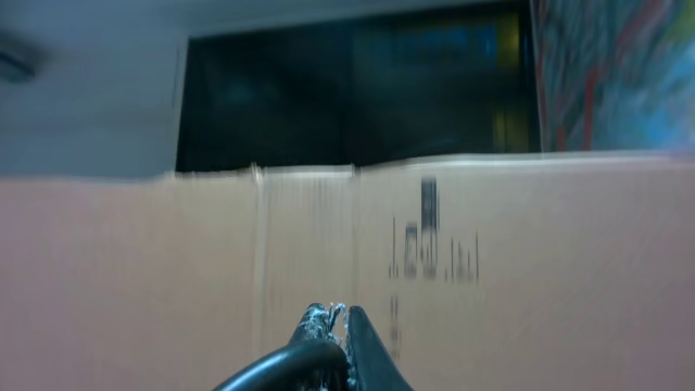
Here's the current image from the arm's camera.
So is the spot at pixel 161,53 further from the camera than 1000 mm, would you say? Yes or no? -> yes
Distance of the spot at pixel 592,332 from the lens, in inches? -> 15.3 in
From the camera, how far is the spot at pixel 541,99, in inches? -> 83.3 in
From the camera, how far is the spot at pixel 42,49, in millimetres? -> 2986 mm
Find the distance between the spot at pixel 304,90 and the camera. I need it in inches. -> 95.8 in
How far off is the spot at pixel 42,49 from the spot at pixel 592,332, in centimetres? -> 410.1 cm
